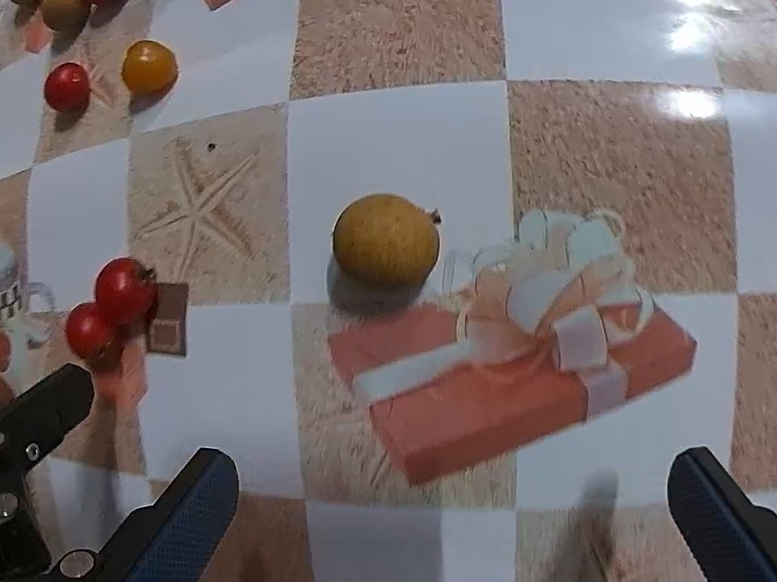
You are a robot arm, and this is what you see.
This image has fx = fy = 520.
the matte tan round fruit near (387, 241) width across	1 inch.
